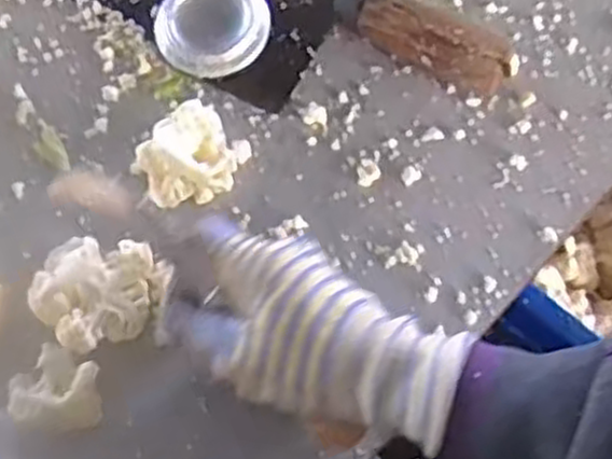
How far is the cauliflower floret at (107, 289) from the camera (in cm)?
41.1
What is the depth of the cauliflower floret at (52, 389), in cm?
39.6
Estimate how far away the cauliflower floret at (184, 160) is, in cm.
43.1
